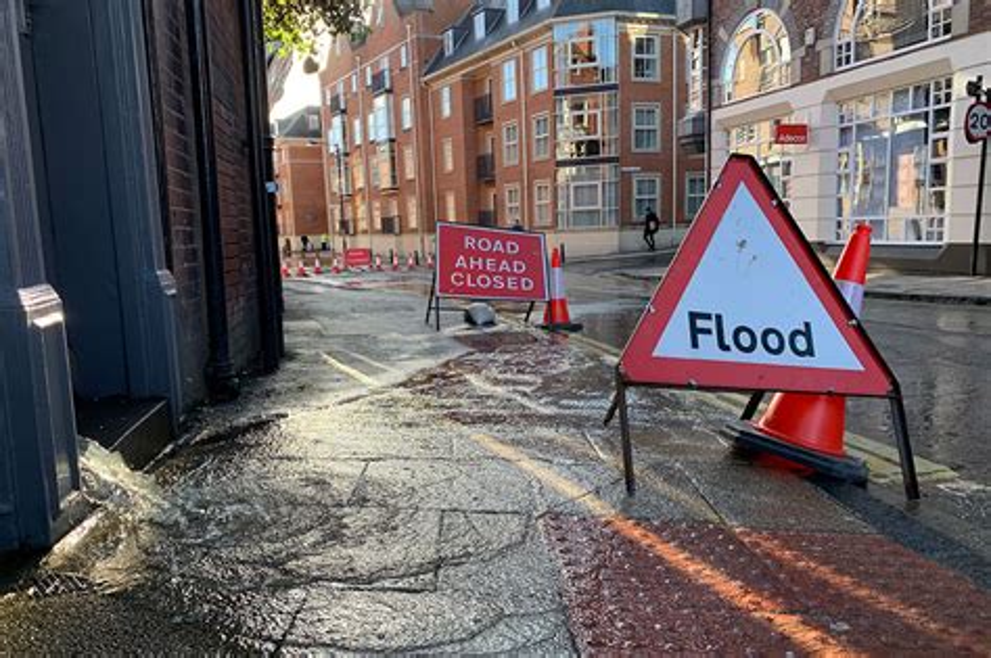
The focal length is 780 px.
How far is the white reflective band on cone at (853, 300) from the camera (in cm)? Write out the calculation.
Edge pixels: (837, 280), (859, 316)
Actual size ≈ 23.4 cm
Size in the image = √((859 - 837)² + (316 - 280)²) = 42 px
Depth = focal length · actual size / size in the image = 780 · 23.4 / 42 = 434.6 cm
